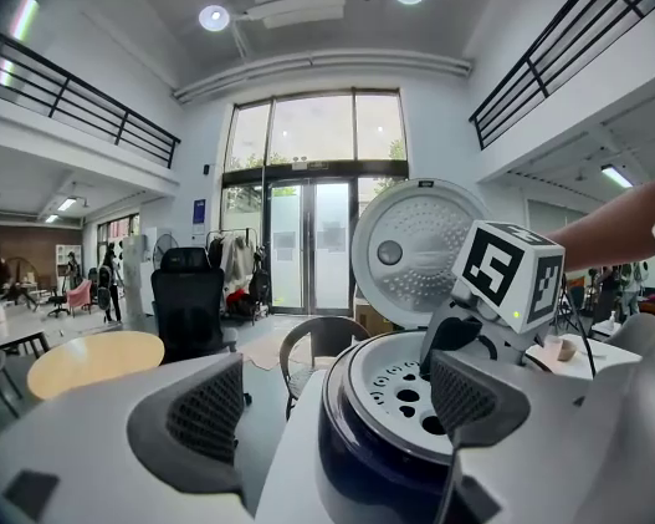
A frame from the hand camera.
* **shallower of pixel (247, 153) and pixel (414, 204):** pixel (414, 204)
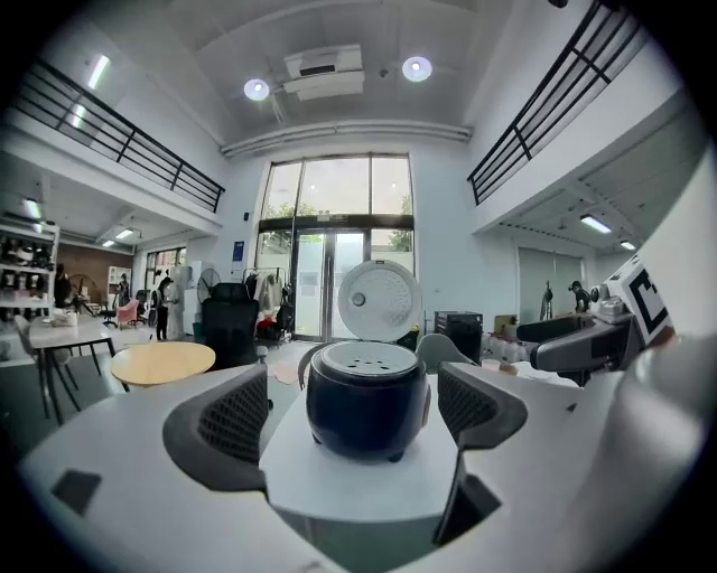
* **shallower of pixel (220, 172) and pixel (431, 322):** pixel (431, 322)
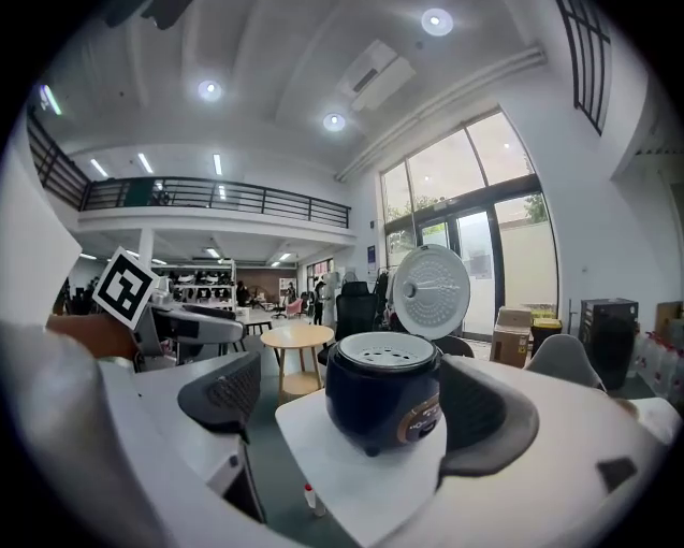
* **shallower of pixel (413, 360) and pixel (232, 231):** pixel (413, 360)
